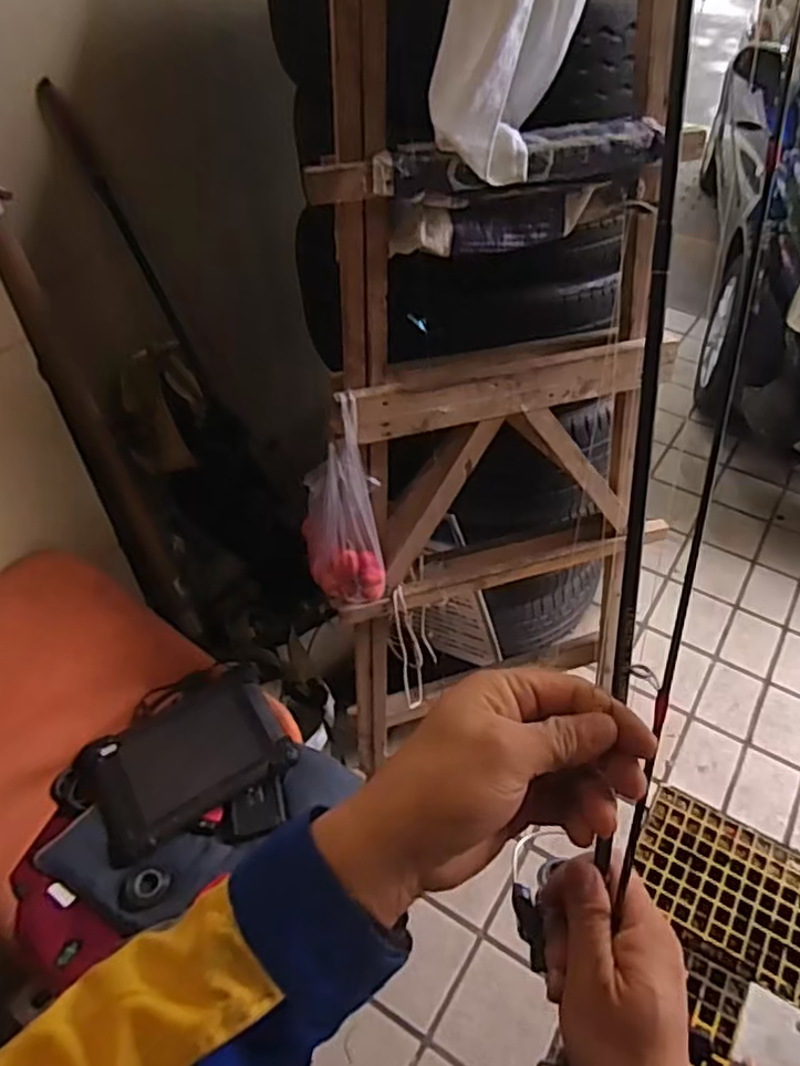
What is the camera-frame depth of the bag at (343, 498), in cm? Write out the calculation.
Edge pixels: (339, 392), (376, 602)
Real size parallel to the image plane ~ 34.3 cm
Size in pixels = sqrt((376 - 339)**2 + (602 - 392)**2) = 213 px
Focal length ~ 720 px
Depth = focal length * real size / size in pixels = 720 * 34.3 / 213 = 115.9 cm
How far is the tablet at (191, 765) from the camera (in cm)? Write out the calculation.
Edge pixels: (64, 802), (255, 674)
Real size parallel to the image plane ~ 38.3 cm
Size in pixels = sqrt((255 - 64)**2 + (802 - 674)**2) = 230 px
Depth = focal length * real size / size in pixels = 720 * 38.3 / 230 = 119.9 cm
